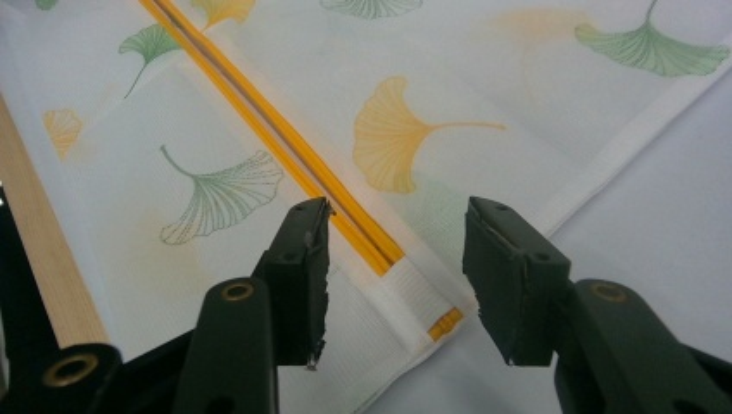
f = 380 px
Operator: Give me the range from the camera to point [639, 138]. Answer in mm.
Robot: Approximately 141 mm
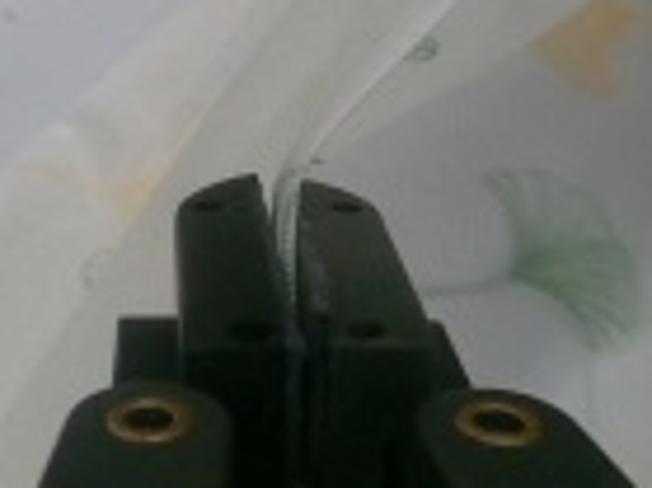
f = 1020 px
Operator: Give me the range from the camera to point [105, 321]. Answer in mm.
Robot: Approximately 234 mm
